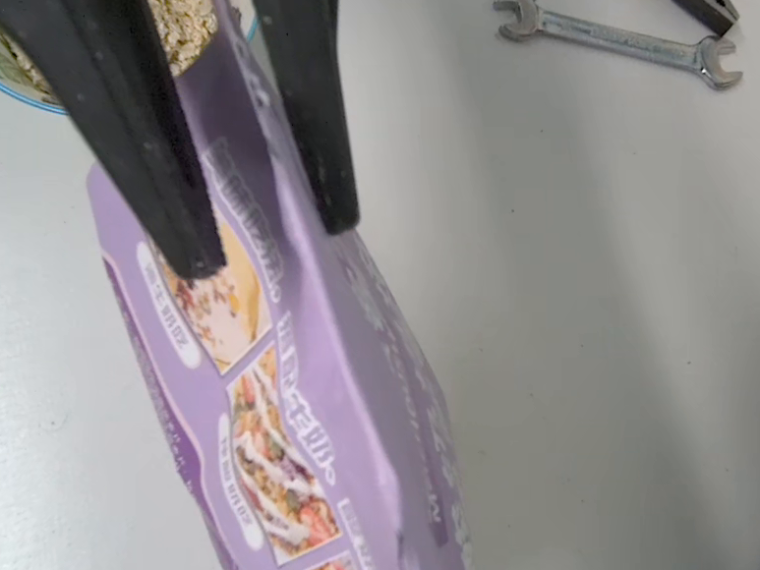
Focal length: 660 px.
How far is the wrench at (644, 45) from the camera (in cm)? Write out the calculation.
True span ≈ 12.3 cm
Edges: (517, 15), (719, 63)
Span in the image = √((719 − 517)² + (63 − 15)²) = 208 px
Distance from the camera = focal length × true span / span in the image = 660 × 12.3 / 208 = 39.0 cm
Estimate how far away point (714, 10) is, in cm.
38.6
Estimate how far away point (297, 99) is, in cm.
9.9
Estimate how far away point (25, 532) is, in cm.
26.8
